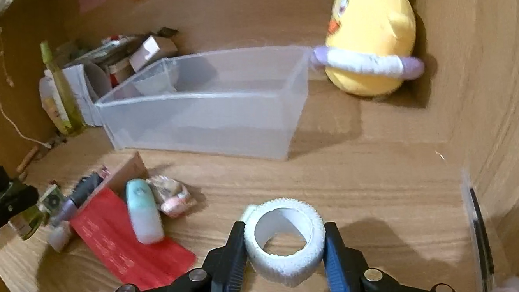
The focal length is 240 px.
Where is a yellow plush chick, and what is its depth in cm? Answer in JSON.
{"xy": [372, 19], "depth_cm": 22.7}
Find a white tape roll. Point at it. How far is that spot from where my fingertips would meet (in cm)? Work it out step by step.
Where the fingertips would meet: at (284, 236), depth ≈ 12.9 cm
White tape roll: at (270, 218), depth ≈ 11.5 cm
Forward = object depth - fingertip depth = 11.5 - 12.9 = -1.4 cm
Right of the fingertips ≈ -0.7 cm
Down from the fingertips ≈ -1.3 cm
Distance = √(forward² + right² + down²) = √((-1.4)² + (-0.7)² + (-1.3)²) = 2.0 cm
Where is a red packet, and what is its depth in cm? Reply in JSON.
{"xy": [104, 223], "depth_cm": 15.9}
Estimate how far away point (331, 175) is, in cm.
21.2
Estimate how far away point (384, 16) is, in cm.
21.9
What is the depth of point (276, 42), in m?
0.40
